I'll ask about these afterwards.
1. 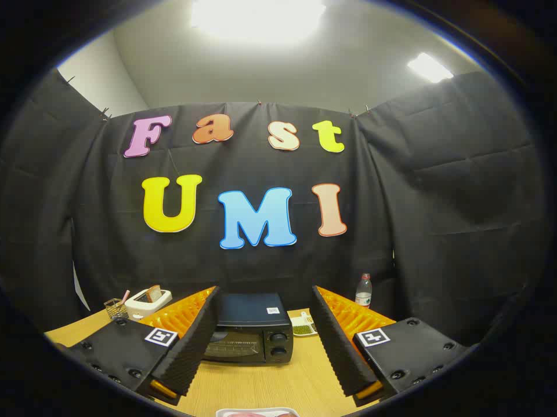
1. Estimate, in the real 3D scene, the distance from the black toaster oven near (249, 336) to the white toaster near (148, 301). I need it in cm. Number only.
38.0
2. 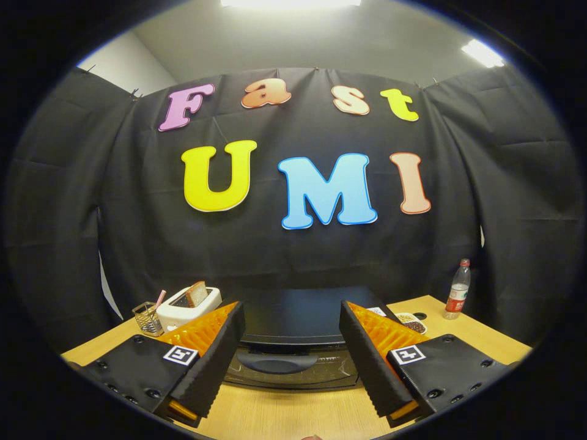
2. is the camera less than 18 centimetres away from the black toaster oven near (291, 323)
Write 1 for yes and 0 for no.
0
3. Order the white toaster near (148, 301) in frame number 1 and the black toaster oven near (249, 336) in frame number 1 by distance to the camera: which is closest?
black toaster oven
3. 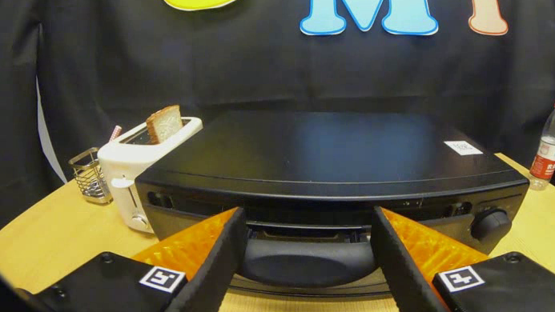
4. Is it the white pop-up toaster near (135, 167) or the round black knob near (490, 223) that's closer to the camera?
round black knob
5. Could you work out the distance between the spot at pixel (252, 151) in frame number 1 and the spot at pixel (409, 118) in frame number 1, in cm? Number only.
94.2
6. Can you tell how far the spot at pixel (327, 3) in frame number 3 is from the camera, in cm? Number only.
50.0
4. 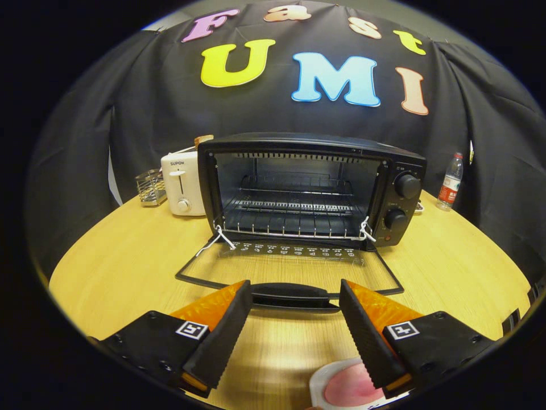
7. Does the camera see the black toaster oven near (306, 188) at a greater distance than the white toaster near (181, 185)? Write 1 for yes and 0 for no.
1
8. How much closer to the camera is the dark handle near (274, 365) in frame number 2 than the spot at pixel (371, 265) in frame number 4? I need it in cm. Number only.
7.3
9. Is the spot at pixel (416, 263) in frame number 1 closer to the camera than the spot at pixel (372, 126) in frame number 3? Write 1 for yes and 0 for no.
0
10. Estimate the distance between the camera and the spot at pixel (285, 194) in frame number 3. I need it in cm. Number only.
16.9
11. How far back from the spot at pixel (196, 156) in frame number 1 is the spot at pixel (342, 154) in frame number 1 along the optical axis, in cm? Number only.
20.3
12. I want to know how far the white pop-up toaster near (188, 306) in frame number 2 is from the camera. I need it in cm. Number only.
38.2
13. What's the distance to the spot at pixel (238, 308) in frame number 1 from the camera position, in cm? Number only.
40.6
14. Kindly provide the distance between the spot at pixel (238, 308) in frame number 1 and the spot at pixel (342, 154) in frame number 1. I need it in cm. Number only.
109.0
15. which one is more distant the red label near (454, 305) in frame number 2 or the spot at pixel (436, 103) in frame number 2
spot at pixel (436, 103) in frame number 2
